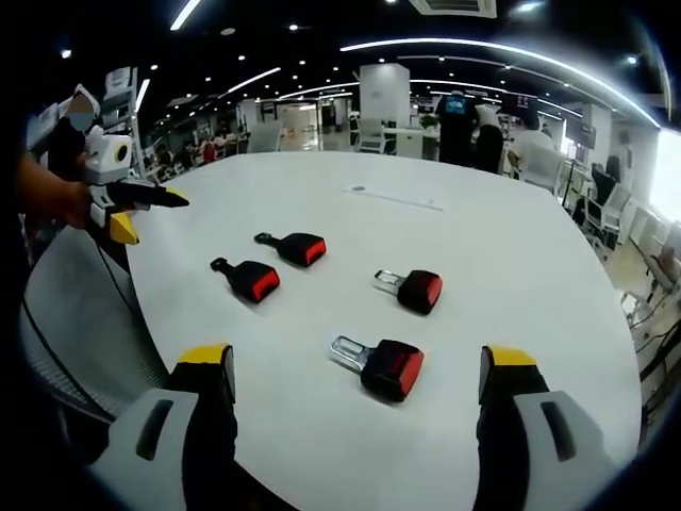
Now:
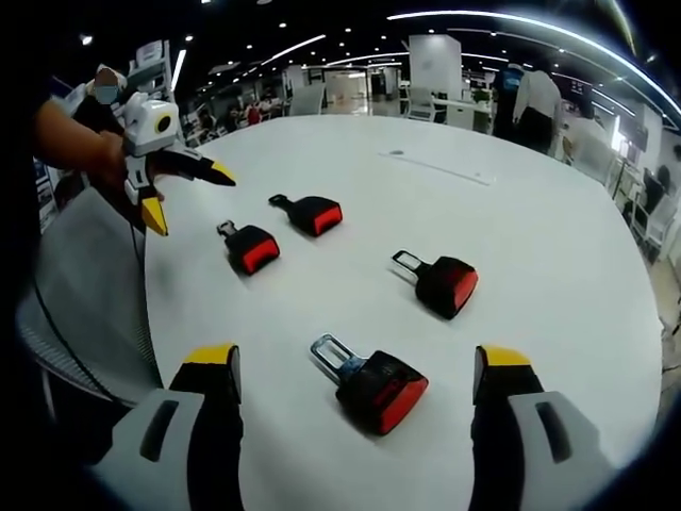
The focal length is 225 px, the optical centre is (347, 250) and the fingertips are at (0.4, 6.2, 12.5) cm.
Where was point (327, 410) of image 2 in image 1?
[351, 391]
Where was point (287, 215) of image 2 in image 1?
[276, 250]
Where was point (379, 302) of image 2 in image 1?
[370, 310]
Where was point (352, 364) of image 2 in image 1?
[366, 353]
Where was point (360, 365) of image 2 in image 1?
[371, 353]
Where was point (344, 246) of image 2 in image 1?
[332, 272]
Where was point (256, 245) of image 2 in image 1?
[262, 276]
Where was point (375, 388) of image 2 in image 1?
[389, 364]
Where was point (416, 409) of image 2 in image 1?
[421, 374]
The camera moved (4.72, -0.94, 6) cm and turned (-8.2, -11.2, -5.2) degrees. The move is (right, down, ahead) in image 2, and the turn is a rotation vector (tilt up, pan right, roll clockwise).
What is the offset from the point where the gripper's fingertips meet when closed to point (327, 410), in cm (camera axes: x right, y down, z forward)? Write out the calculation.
In image 1: (351, 391)
Lens distortion: noticeable, but triangulation still works here
With the camera's turn undone = (351, 391) rotated by (8.2, 11.2, 5.2) degrees = (383, 353)
Shift in y = 353 - 410 = -57 px
Pixels from centre = 353 - 250 = 103 px
Depth = (focal length * move down - pixels from centre * move ahead) / shift = (225 * (-0.94) - 103 * 6) / (-57) = (-211.5 - 618) / (-57) = -829.5 / (-57) = 14.6 cm
Right of the camera: about -1.6 cm
Down from the camera: about 12.8 cm
Offset = (right, down, depth) - fingertips = (-1.6, 12.8, 14.6) - (0.4, 6.2, 12.5) = (-2.0, 6.6, 2.1) cm
Is that point where the fingertips would close? no
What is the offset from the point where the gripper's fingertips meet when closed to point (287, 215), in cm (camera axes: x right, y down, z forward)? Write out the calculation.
In image 1: (276, 250)
Lens distortion: small
With the camera's turn undone = (276, 250) rotated by (8.2, 11.2, 5.2) degrees = (323, 214)
Shift in x = 323 - 287 = 36 px
Pixels from centre = 323 - 347 = -24 px
Depth = (focal length * move right - pixels from centre * move ahead) / shift = (225 * 4.72 - (-24) * 6) / 36 = (1062 - (-144)) / 36 = 1206 / 36 = 33.5 cm
Right of the camera: about -9.2 cm
Down from the camera: about -5.3 cm
Offset = (right, down, depth) - fingertips = (-9.2, -5.3, 33.5) - (0.4, 6.2, 12.5) = (-9.6, -11.5, 21.0) cm
Is that point where the fingertips would close? no
